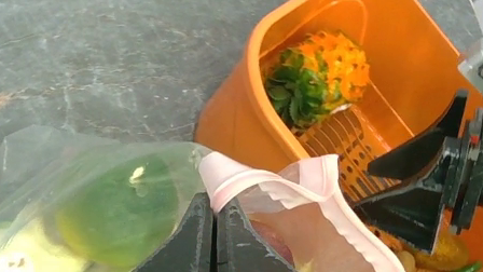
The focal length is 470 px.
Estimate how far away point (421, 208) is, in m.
0.38
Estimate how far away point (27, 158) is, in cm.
42.0
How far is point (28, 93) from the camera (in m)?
0.45
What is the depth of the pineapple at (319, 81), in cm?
49.5
